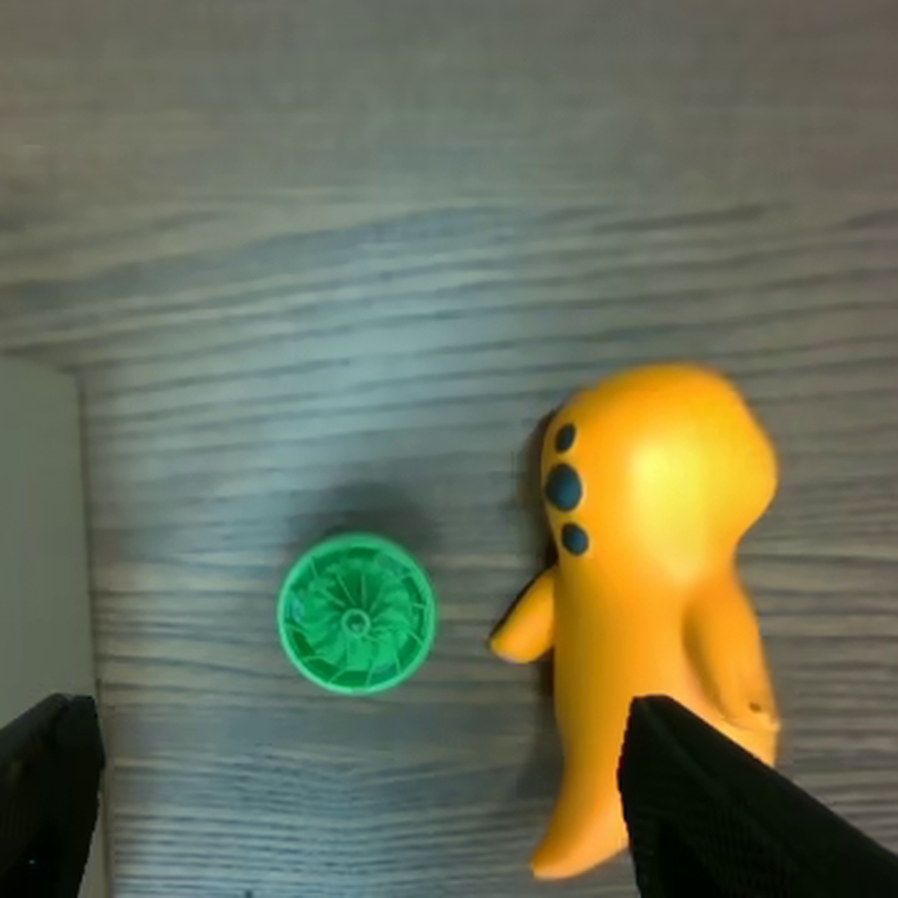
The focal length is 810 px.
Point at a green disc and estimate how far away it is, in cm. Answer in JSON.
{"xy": [357, 614], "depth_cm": 25.6}
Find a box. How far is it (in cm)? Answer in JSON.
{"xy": [18, 475], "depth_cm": 22.6}
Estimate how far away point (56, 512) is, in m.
0.253
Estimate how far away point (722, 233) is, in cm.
27.8
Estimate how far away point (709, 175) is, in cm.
27.8
